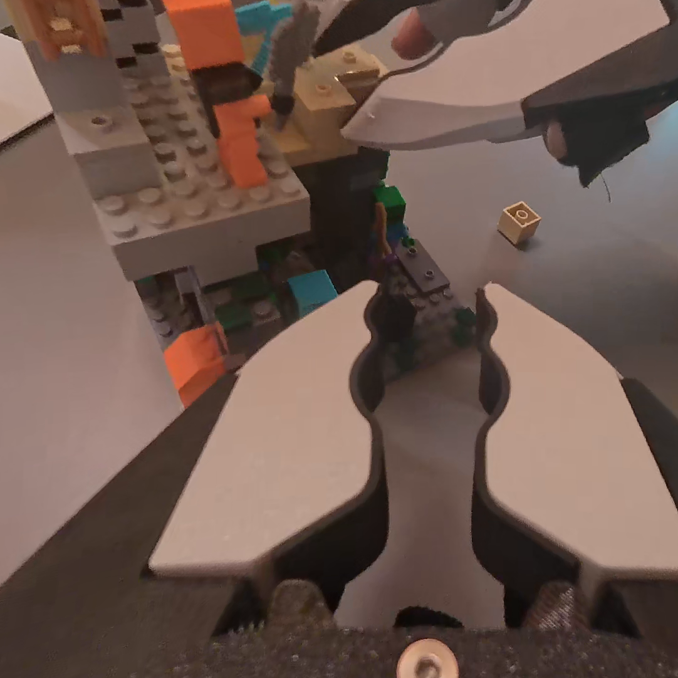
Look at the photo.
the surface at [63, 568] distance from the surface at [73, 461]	140 mm
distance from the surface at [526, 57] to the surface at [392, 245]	124 mm
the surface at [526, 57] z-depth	124 mm
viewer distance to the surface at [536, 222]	262 mm
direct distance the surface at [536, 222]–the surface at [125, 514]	249 mm
